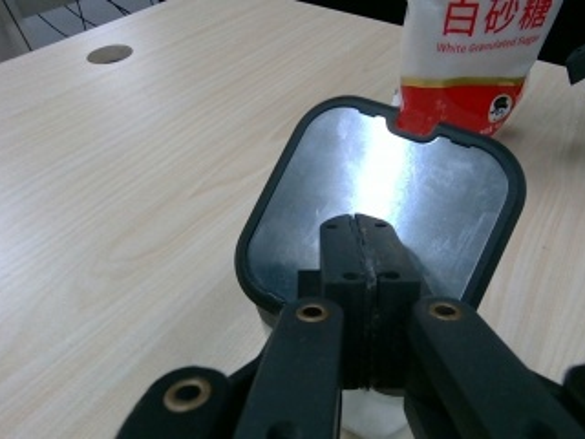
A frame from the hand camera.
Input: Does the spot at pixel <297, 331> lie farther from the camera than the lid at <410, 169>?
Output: No.
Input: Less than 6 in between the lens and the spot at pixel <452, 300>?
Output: Yes.
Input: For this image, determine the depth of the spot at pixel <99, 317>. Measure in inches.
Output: 8.9 in.
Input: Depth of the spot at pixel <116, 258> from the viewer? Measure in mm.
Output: 252 mm.
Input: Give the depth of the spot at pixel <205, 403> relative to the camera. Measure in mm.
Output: 55 mm.
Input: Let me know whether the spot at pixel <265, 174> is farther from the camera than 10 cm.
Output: Yes.
